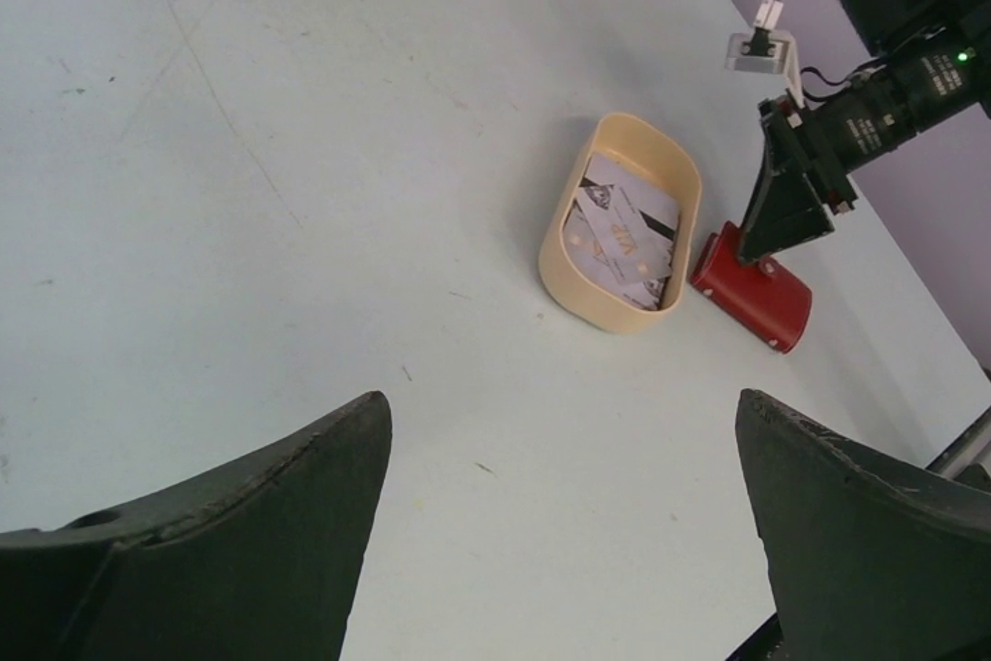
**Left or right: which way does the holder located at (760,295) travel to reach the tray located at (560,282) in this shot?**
left

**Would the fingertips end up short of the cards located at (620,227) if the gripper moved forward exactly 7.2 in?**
Yes

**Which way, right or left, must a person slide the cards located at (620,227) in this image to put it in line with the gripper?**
left

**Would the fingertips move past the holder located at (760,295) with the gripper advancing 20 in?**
Yes

